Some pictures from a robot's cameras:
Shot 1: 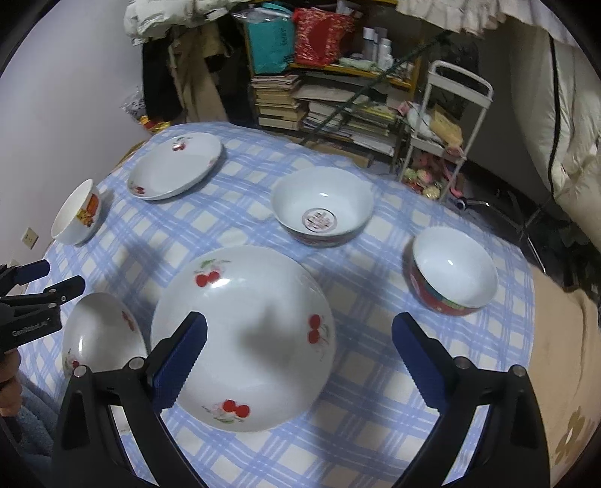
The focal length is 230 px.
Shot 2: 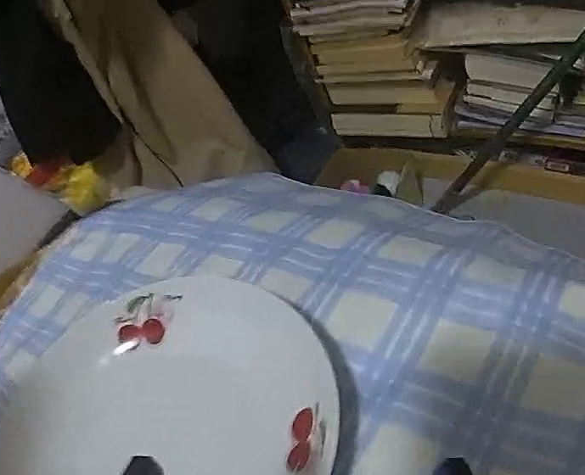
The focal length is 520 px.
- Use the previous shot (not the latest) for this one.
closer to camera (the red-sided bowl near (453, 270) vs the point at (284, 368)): the point at (284, 368)
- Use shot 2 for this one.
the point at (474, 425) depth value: 19 cm
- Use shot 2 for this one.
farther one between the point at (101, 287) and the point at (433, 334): the point at (101, 287)
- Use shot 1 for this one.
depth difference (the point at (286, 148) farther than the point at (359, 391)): 19 cm
